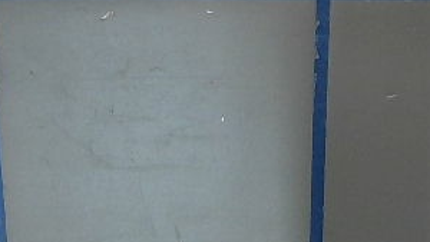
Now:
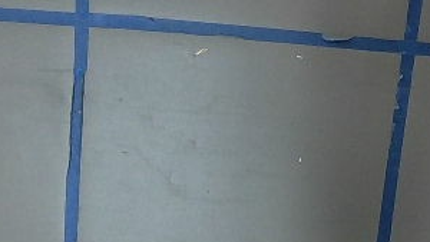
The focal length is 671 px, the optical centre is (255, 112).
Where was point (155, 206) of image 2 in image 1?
[80, 179]
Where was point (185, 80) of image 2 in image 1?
[95, 47]
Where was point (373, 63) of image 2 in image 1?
[287, 12]
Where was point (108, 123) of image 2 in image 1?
[21, 98]
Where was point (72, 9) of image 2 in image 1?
out of view
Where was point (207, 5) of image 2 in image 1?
out of view
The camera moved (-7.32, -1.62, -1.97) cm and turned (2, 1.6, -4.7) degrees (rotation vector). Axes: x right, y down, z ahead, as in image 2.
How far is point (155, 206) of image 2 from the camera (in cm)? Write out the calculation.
Same point in image 1: (80, 179)
Lens distortion: small
Corrected for the turn = (80, 179) rotated by (-2, -1.6, 4.7) degrees = (53, 188)
Parallax in x = 53 − 155 = -102 px
Pixels from centre = 53 − 255 = -202 px
Depth = (focal length × move right − pixels from centre × move ahead) / parallax = (671 × (-7.32) − (-202) × (-1.97)) / (-102) = (-4911.72 − 397.94) / (-102) = -5309.66 / (-102) = 52.1 cm
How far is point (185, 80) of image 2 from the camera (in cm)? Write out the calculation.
Same point in image 1: (95, 47)
Lens distortion: small
Corrected for the turn = (95, 47) rotated by (-2, -1.6, 4.7) degrees = (81, 56)
Parallax in x = 81 − 185 = -104 px
Pixels from centre = 81 − 255 = -174 px
Depth = (focal length × move right − pixels from centre × move ahead) / parallax = (671 × (-7.32) − (-174) × (-1.97)) / (-104) = (-4911.72 − 342.78) / (-104) = -5254.5 / (-104) = 50.5 cm
